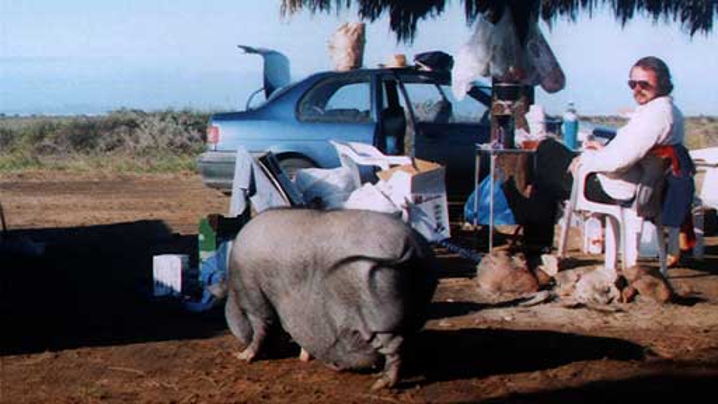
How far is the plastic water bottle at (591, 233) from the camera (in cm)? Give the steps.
Opposite edges: (592, 216), (592, 254)
Real span: about 33.1 cm
Span in the image = 254 - 216 = 38 px
Focal length: about 1100 px
Distance from the camera = focal length * real span / span in the image = 1100 * 33.1 / 38 = 958.2 cm
